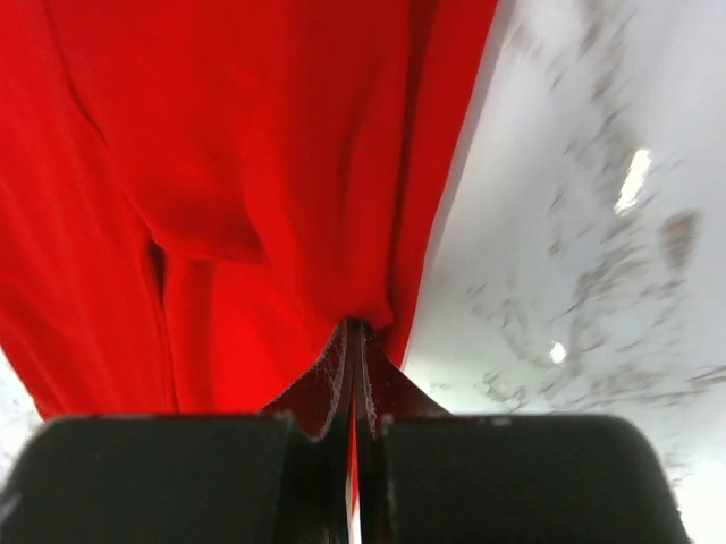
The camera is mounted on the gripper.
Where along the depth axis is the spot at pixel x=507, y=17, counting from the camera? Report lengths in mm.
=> Looks like 98 millimetres.
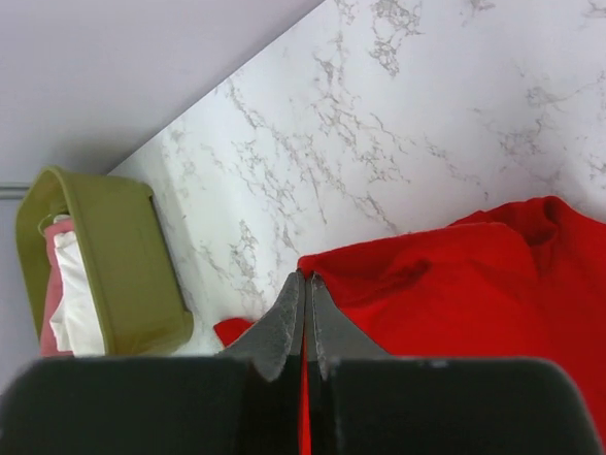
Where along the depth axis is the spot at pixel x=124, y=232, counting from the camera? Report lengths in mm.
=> Looks like 692 millimetres.
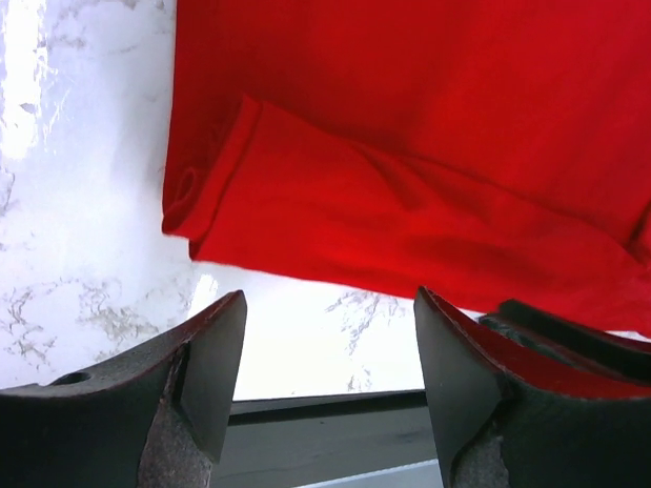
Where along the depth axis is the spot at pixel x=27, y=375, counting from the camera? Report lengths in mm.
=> Looks like 226 millimetres.
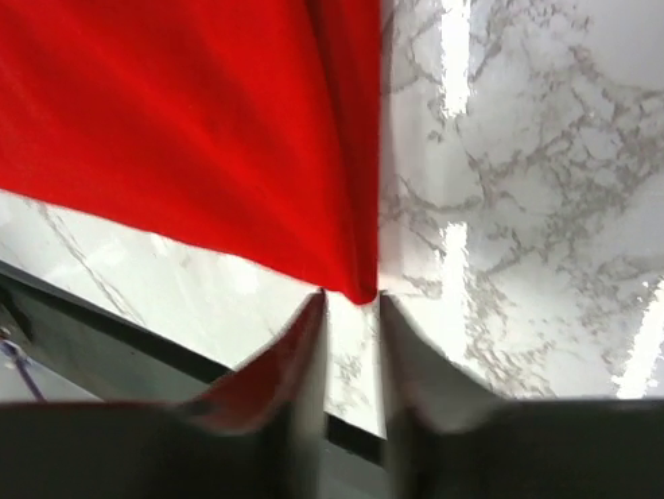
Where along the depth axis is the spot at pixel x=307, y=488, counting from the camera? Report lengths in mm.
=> Looks like 78 millimetres.
